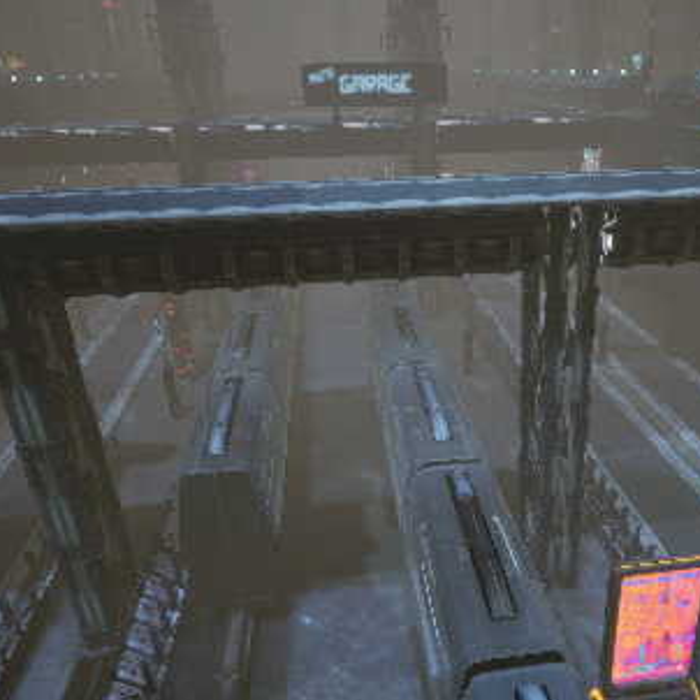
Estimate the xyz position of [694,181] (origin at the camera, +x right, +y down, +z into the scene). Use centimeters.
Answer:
(892, -427, 1888)

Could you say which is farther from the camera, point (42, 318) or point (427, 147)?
point (427, 147)

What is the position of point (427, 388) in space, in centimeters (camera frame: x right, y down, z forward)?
(275, 139, 2520)

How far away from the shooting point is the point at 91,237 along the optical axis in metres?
17.7

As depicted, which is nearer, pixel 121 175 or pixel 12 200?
pixel 12 200

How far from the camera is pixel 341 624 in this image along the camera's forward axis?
919 inches

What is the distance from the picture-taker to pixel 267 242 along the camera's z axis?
18186 mm

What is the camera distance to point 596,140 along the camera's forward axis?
46.8 meters

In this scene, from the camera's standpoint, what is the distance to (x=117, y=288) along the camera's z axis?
727 inches

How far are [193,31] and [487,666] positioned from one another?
49922mm

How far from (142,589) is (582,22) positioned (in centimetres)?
5905

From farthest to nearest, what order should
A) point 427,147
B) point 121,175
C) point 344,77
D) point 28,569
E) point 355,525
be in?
point 121,175
point 427,147
point 344,77
point 355,525
point 28,569

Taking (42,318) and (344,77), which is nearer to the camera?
(42,318)

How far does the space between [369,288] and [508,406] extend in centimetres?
1242

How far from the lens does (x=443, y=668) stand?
1593cm

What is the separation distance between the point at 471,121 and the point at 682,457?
25.1 meters

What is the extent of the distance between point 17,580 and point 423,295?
101 feet

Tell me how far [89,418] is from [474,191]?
1246 cm

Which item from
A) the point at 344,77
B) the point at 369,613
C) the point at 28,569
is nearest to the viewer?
the point at 369,613

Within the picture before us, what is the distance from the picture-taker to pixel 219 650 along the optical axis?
22747 millimetres

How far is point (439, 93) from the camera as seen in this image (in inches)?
1711

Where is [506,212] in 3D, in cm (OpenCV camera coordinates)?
(379, -314, 1786)

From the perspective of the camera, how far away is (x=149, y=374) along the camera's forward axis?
44.0 m
